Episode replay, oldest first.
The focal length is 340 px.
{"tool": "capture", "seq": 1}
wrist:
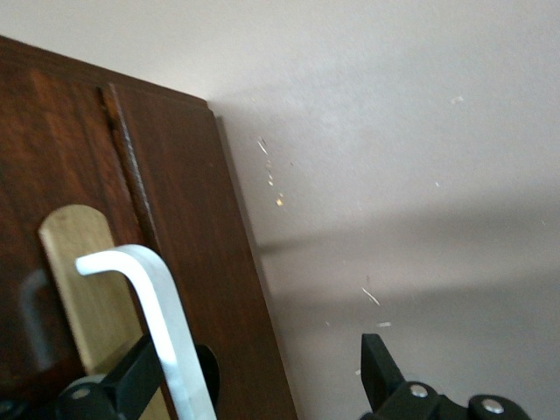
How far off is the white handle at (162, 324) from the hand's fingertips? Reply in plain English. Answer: It measures 5.7 centimetres.
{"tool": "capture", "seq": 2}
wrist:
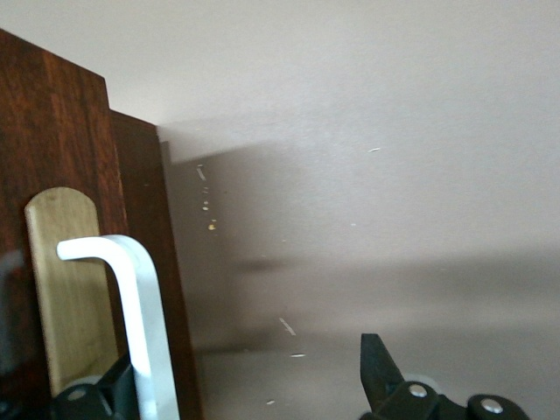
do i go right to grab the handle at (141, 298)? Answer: No.
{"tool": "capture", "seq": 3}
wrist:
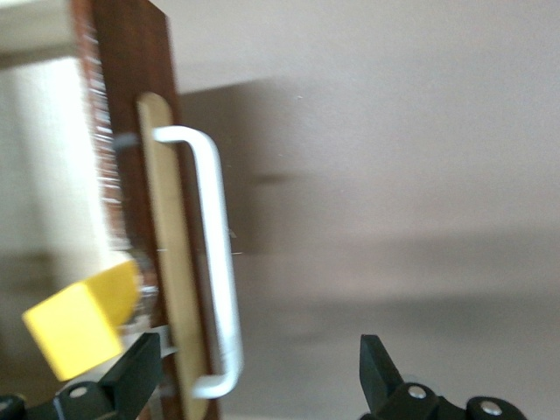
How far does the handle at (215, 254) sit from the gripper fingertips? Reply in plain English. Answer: About 6.4 centimetres straight-line.
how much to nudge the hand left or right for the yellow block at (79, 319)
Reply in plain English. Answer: That's 11.0 centimetres left.
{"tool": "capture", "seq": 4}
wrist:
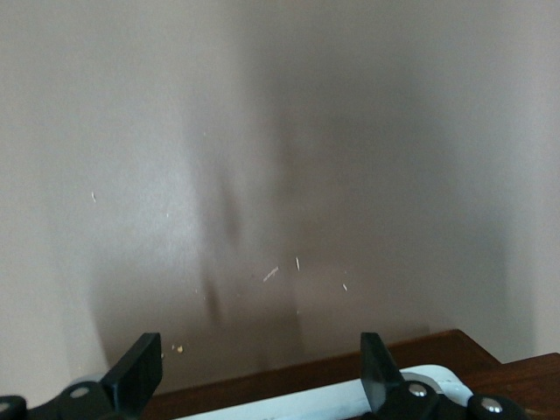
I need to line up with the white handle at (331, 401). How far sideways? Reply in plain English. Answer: Roughly 3.7 centimetres right for the white handle at (331, 401).
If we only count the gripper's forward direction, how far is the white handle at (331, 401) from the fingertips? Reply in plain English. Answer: 1.2 centimetres more.
